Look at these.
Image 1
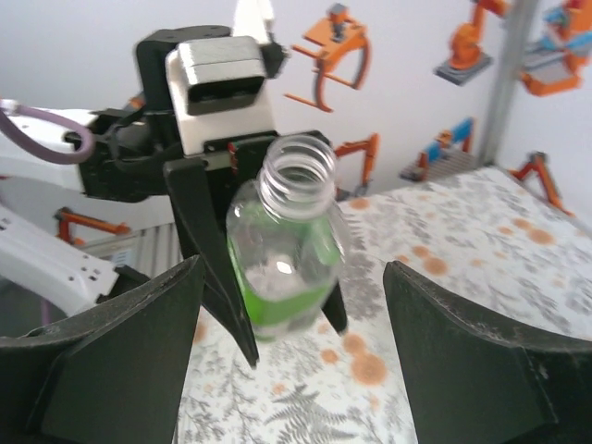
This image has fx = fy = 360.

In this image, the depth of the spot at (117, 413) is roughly 0.08 metres.
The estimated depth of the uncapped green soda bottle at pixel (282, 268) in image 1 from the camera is 0.17 metres.
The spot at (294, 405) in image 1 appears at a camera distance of 0.46 metres.
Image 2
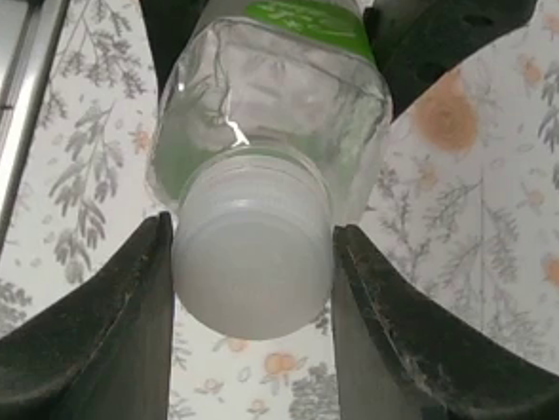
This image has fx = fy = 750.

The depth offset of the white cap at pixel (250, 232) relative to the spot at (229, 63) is -0.03 metres.
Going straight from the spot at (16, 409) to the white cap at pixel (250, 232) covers 0.09 metres.
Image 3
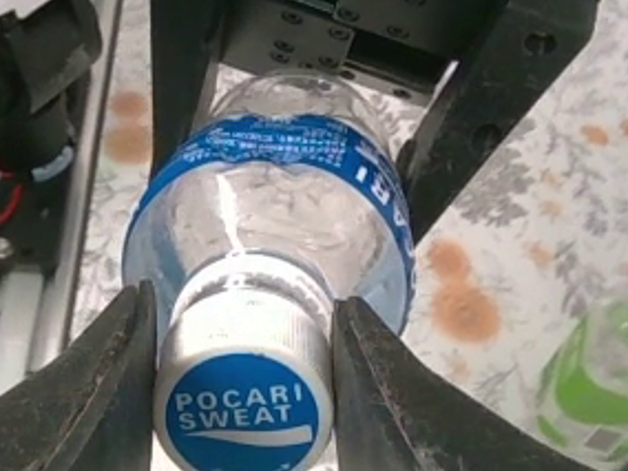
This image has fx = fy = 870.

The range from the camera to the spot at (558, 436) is 0.50 metres.
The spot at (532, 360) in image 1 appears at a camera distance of 0.06 metres.
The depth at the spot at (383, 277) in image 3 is 0.18 metres.
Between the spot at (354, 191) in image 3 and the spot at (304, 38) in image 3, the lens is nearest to the spot at (354, 191) in image 3.
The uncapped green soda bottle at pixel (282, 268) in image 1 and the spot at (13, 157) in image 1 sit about 0.27 metres from each other.
